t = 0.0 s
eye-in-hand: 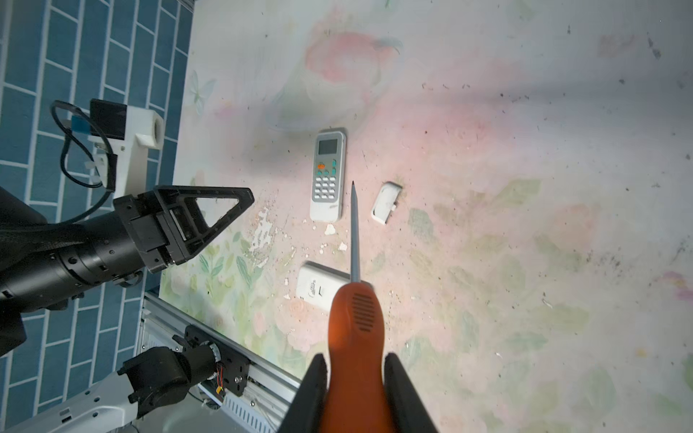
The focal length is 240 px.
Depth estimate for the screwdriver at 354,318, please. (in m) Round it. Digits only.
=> 0.09
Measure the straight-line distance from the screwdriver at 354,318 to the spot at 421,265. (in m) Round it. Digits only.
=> 0.27
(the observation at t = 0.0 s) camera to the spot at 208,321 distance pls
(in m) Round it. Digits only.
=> 0.54
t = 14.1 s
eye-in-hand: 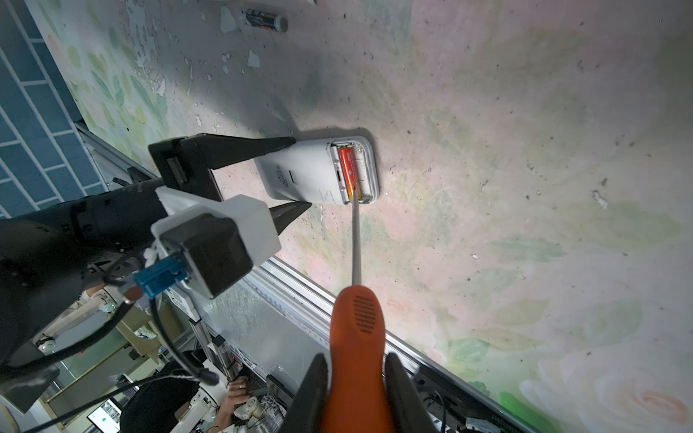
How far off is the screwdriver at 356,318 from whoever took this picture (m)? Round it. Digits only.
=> 0.09
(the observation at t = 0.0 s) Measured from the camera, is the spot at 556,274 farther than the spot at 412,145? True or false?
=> false
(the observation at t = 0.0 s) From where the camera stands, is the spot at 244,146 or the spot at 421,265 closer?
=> spot at 421,265
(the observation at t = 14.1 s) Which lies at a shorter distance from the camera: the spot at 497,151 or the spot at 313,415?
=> spot at 313,415
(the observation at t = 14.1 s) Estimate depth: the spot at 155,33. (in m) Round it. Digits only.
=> 0.26
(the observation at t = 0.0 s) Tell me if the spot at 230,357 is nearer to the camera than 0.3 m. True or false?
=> false
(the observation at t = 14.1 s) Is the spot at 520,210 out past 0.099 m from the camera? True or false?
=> true
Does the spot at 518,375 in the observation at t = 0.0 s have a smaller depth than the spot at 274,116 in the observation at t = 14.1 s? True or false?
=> false
